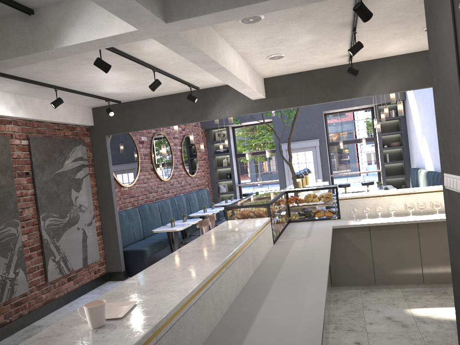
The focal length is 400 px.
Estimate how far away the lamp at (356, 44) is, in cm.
406.3
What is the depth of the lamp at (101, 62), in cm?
361.0
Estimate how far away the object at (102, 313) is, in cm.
175.9
